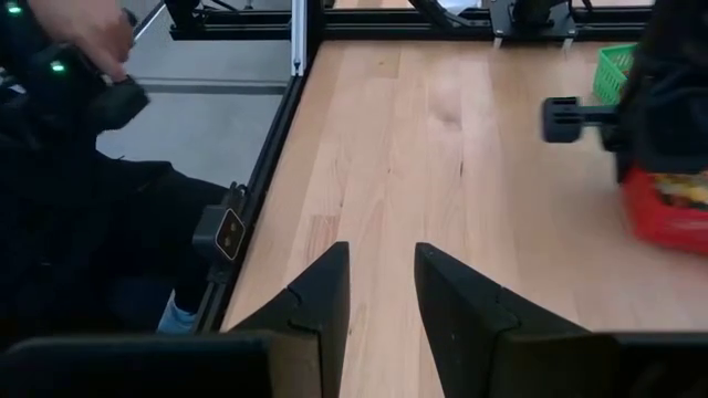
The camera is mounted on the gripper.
Query: The spot at column 669, row 206 vs the spot at column 428, row 40: is the first one farther from the camera? True or false?
Result: false
Query: What's the camera's distance to the spot at column 489, row 271?
Result: 35.7 centimetres
Query: What's nearer the camera in this picture, the spot at column 395, row 238 or the spot at column 458, row 346?
Result: the spot at column 458, row 346
Query: does the spot at column 352, row 54 exceed 30 centimetres in distance from the camera
True or false?
Result: true
Query: Calculate the distance from the spot at column 225, row 241 to the spot at column 352, row 54.
Result: 39.7 centimetres
Query: I want to know how far the spot at column 225, row 241 is from the camera.
Result: 35.7 centimetres
Query: How far is the spot at column 428, row 40 away from the spot at column 458, row 346?
Result: 62.0 centimetres
Query: If you stretched a string from the spot at column 489, row 271 straight to the spot at column 669, row 206, how long would it be?
Result: 17.1 centimetres
